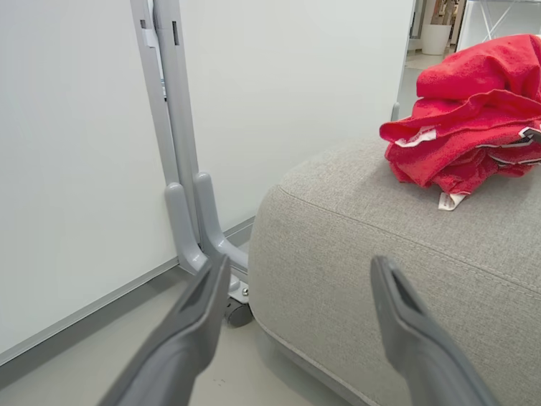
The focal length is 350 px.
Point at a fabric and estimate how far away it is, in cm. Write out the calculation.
Position in the image: (511, 90)
Opposite edges: (452, 54), (524, 173)
Span in pixels = √((524 - 452)² + (173 - 54)²) = 139 px
True span ≈ 14.4 cm
Depth = focal length × true span / span in pixels = 350 × 14.4 / 139 = 36.3 cm
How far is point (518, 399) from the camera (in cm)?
29.4
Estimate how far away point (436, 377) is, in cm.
7.0
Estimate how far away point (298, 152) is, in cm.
93.2
